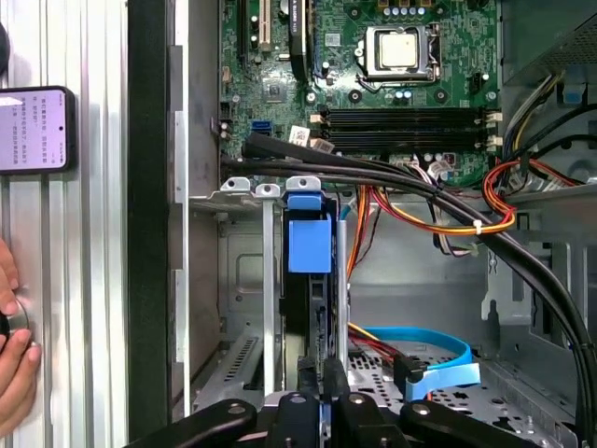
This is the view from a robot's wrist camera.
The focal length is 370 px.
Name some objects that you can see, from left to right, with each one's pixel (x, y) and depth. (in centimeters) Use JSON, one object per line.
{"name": "black smartphone", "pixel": [38, 126], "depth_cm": 33.6}
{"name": "green motherboard", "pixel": [258, 82], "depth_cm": 32.4}
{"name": "black cable bundle", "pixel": [331, 168], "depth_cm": 25.2}
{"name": "red and yellow wire", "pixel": [364, 198], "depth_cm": 26.6}
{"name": "red and yellow wire", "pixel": [380, 195], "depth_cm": 26.4}
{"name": "red and yellow wire", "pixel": [492, 199], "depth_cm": 28.2}
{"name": "black cable bundle", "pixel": [542, 133], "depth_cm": 30.0}
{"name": "black cable bundle", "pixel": [568, 140], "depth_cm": 32.2}

